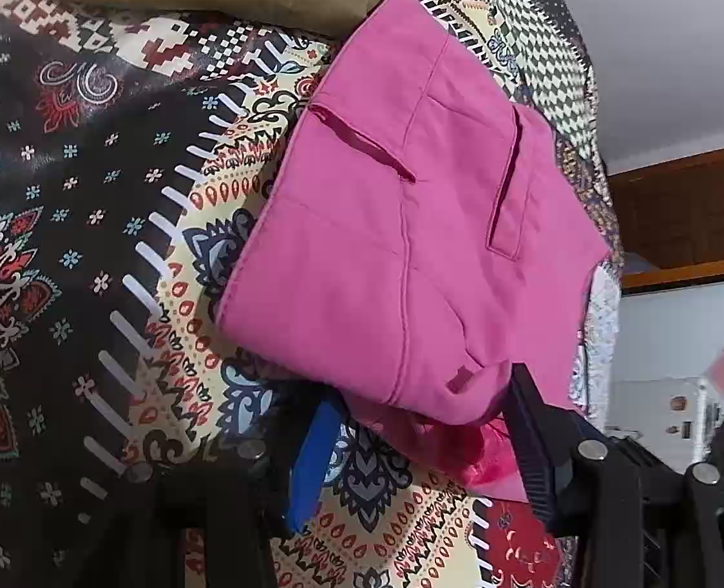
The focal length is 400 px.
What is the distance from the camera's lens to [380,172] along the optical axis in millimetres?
126

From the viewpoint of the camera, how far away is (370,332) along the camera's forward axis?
10.0 cm

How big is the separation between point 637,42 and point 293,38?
1.849 m

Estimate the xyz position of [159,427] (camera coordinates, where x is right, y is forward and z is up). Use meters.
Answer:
(-0.052, 0.086, -0.033)

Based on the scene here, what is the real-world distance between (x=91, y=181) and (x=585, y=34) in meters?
1.876

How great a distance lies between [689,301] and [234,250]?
1529 millimetres

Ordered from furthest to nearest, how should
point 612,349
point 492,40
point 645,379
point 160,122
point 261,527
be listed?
point 645,379 → point 612,349 → point 492,40 → point 160,122 → point 261,527

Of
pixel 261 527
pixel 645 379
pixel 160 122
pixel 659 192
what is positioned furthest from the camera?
pixel 659 192

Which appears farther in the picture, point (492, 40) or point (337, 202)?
point (492, 40)

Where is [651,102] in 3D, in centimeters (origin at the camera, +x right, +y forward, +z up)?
(145.4, 145.2, 99.3)

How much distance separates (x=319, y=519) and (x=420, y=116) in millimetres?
148

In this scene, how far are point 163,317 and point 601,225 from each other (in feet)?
1.587

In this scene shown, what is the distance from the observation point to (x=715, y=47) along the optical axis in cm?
94.5

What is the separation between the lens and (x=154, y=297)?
9.0 centimetres

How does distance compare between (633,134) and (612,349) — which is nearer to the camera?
(612,349)

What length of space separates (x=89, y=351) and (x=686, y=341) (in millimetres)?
1536

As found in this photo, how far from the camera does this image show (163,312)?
91mm

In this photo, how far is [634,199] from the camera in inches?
72.08

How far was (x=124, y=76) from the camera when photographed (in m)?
0.125

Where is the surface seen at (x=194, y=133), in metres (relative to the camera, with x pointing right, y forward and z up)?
(-0.061, 0.122, 0.054)

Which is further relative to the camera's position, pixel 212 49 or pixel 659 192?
pixel 659 192

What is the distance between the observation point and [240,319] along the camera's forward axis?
9.0cm

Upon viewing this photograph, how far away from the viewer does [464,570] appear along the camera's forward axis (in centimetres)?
12.6
